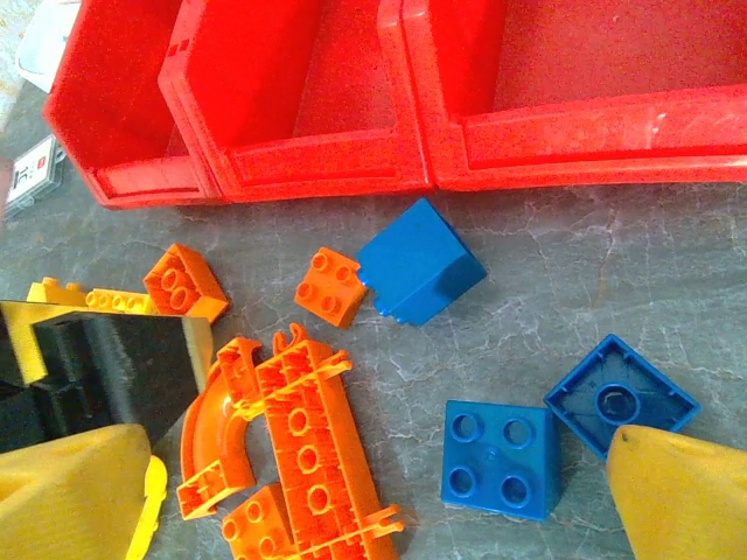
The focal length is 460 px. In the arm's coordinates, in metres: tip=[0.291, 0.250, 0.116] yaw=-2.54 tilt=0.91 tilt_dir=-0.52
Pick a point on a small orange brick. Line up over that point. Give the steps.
Small orange brick: pixel (330, 291)
Where the gripper would land: (472, 443)
Error right in the image ≈ -0.075 m
Error up in the image ≈ 0.069 m
Image right, in the arm's axes = (cos(yaw), sin(yaw)) = (cos(-2.54), sin(-2.54)) = (-0.824, -0.566)
Image up, in the arm's axes = (-sin(yaw), cos(yaw)) = (0.566, -0.824)
Move = error right × image right + error up × image up = -0.075 × (-0.824, -0.566) + 0.069 × (0.566, -0.824) = (0.101, -0.014) m
Goal = tip + move = (0.291, 0.250) + (0.101, -0.014) = (0.392, 0.236) m
Distance to move = √(0.101² + (-0.014)²) = 0.102 m
Lined up before the move (within 0.02 m)? 0.102 ≥ 0.02, so no
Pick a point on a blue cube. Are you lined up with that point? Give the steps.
Blue cube: pixel (613, 390)
Where the gripper would land: (472, 443)
Error right in the image ≈ 0.041 m
Error up in the image ≈ 0.016 m
Image right, in the arm's axes = (cos(yaw), sin(yaw)) = (cos(-2.54), sin(-2.54)) = (-0.824, -0.566)
Image up, in the arm's axes = (-sin(yaw), cos(yaw)) = (0.566, -0.824)
Move = error right × image right + error up × image up = 0.041 × (-0.824, -0.566) + 0.016 × (0.566, -0.824) = (-0.025, -0.036) m
Goal = tip + move = (0.291, 0.250) + (-0.025, -0.036) = (0.266, 0.214) m
Distance to move = √((-0.025)² + (-0.036)²) = 0.044 m
Lined up (within 0.02 m)? 0.044 ≥ 0.02, so no
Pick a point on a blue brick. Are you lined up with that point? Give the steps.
Blue brick: pixel (418, 267)
Where the gripper would land: (472, 443)
Error right in the image ≈ -0.020 m
Error up in the image ≈ 0.065 m
Image right, in the arm's axes = (cos(yaw), sin(yaw)) = (cos(-2.54), sin(-2.54)) = (-0.824, -0.566)
Image up, in the arm's axes = (-sin(yaw), cos(yaw)) = (0.566, -0.824)
Move = error right × image right + error up × image up = -0.020 × (-0.824, -0.566) + 0.065 × (0.566, -0.824) = (0.053, -0.042) m
Goal = tip + move = (0.291, 0.250) + (0.053, -0.042) = (0.344, 0.208) m
Distance to move = √(0.053² + (-0.042)²) = 0.068 m
Lined up (within 0.02 m)? 0.068 ≥ 0.02, so no
